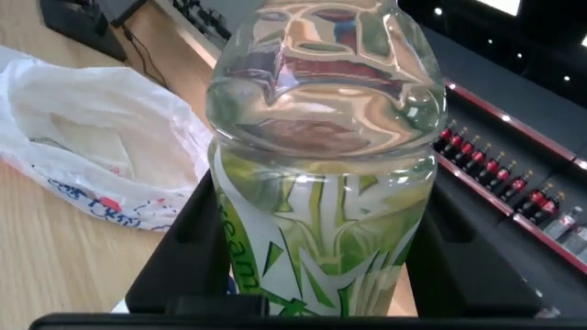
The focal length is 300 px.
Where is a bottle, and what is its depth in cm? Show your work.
Position in the image: (516, 186)
Edges: (502, 200), (531, 171)
Size in pixels = √((531 - 502)² + (200 - 171)²) = 41 px
True size ≈ 21.5 cm
Depth = focal length · true size / size in pixels = 300 · 21.5 / 41 = 157.3 cm
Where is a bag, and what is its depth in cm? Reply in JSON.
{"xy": [105, 137], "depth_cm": 41.4}
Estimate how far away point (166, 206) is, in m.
0.354
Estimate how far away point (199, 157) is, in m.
0.473
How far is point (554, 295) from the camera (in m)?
1.549
